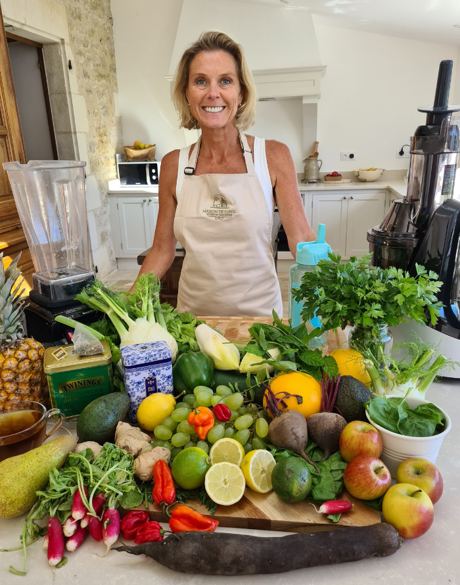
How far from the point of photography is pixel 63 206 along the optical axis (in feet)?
5.05

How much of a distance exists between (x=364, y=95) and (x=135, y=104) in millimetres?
2789

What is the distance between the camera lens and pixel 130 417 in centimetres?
98

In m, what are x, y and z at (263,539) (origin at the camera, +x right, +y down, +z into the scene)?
(0.05, 0.38, 0.67)

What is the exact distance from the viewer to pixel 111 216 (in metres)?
5.29

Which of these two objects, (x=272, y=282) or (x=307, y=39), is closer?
(x=272, y=282)

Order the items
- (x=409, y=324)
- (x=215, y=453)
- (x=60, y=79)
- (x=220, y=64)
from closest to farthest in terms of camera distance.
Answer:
(x=215, y=453), (x=409, y=324), (x=220, y=64), (x=60, y=79)

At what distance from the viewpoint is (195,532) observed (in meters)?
0.67

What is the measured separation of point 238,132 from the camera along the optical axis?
5.73ft

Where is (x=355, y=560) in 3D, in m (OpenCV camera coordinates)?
(0.19, 0.40, 0.66)

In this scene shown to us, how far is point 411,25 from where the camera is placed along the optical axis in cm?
427

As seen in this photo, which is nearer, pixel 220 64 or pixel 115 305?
pixel 115 305

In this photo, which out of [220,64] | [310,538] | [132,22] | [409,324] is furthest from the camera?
[132,22]

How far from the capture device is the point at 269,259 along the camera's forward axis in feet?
6.01

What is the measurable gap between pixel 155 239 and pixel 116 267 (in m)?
3.95

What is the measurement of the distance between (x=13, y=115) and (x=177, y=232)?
7.30ft

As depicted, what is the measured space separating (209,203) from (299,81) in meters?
3.73

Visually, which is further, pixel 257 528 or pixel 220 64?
pixel 220 64

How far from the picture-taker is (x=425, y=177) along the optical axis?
114 centimetres

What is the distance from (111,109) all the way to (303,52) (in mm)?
2331

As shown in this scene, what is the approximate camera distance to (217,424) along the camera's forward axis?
876 mm

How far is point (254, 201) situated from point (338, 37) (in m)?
4.33

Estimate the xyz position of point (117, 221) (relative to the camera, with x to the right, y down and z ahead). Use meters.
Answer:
(-1.36, -0.86, 5.28)
